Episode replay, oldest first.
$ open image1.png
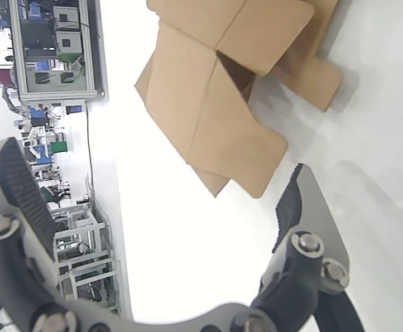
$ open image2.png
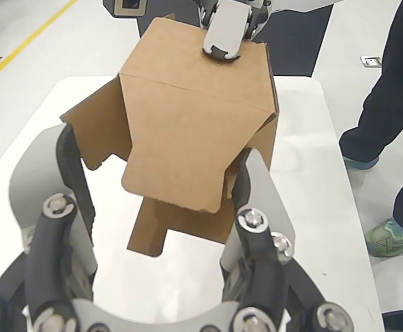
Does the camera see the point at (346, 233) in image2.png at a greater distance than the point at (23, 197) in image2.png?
Yes
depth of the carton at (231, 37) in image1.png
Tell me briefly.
Approximately 14.4 centimeters.
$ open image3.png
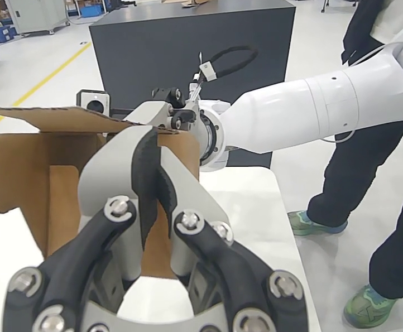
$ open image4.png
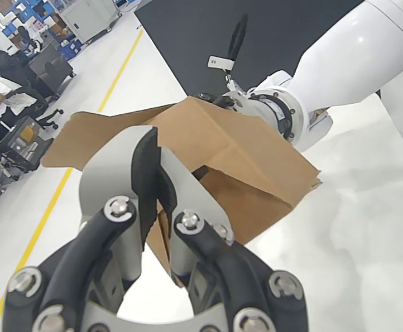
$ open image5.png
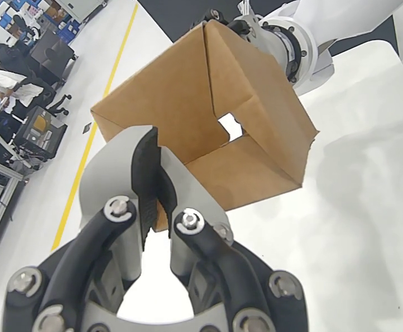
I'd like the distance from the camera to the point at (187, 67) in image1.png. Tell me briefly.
About 17.1 centimeters from the camera.
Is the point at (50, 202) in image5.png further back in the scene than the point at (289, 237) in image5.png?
Yes
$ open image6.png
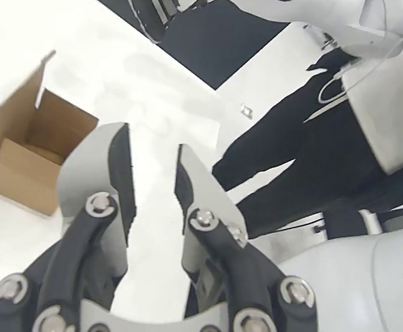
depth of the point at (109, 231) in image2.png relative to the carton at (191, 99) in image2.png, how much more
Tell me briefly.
Estimated 24.4 centimeters.
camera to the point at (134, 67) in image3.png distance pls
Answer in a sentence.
The point at (134, 67) in image3.png sits about 101.4 centimeters away.
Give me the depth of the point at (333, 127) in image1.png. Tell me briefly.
Close to 15.1 centimeters.
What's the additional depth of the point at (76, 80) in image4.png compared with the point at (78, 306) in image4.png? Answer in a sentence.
That's about 404.6 centimeters.
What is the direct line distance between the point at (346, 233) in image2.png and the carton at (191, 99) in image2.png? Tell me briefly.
Best guess: 32.5 centimeters.
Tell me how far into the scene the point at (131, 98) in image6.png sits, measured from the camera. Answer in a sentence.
It's about 50.0 centimeters away.
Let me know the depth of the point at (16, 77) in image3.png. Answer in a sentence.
It's about 302.4 centimeters away.
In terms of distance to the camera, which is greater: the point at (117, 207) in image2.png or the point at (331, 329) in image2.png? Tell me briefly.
The point at (117, 207) in image2.png, by depth.
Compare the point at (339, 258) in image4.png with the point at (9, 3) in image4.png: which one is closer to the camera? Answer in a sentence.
I'd say the point at (339, 258) in image4.png.
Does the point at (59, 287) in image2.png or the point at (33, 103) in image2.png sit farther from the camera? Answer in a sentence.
That would be the point at (33, 103) in image2.png.
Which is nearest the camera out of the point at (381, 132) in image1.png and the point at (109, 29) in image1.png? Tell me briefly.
The point at (381, 132) in image1.png, I think.
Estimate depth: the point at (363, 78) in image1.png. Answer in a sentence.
It's about 13.4 centimeters away.
